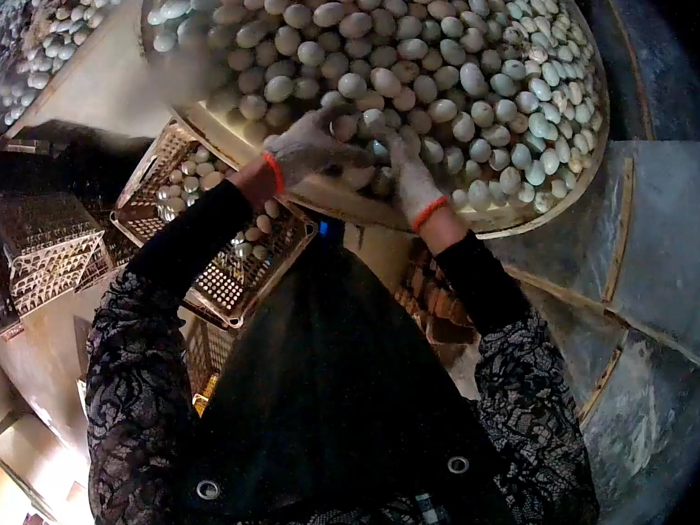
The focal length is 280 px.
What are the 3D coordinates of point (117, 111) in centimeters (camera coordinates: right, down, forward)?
(-65.5, -45.6, 51.6)

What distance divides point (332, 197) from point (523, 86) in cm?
41.1

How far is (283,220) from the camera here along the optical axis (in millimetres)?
745

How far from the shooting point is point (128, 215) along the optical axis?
534 millimetres

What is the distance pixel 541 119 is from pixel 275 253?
2.359 ft

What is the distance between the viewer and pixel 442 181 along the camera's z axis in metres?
0.434

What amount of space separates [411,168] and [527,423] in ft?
0.961

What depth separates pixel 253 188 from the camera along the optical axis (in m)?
0.266

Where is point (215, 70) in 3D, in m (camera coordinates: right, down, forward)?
(-0.189, -0.293, 0.312)

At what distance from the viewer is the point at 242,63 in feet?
1.044

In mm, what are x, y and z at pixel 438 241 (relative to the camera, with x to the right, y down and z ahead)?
(109, -26, 333)

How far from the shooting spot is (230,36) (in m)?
0.286

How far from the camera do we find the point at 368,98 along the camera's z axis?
360mm

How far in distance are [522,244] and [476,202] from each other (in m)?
0.420

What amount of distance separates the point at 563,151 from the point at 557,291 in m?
0.431

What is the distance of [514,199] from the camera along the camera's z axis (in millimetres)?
429

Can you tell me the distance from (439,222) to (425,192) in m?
0.039

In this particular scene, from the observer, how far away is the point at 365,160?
350 mm
